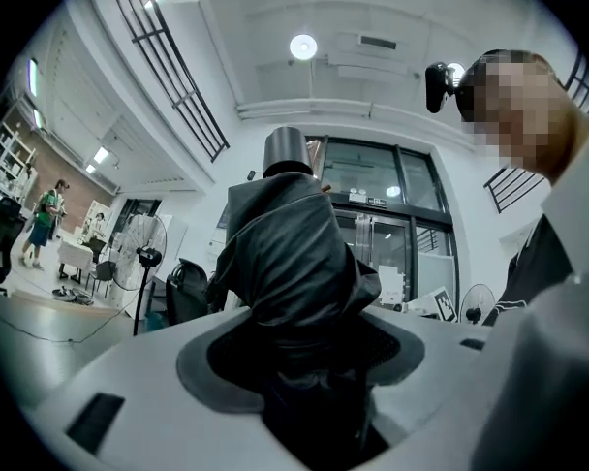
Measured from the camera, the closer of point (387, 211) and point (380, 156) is point (387, 211).
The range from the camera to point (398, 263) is 1.8 meters.
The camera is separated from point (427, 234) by 1.9 meters.
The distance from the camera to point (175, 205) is 2.5 meters.
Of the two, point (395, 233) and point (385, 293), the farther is point (395, 233).
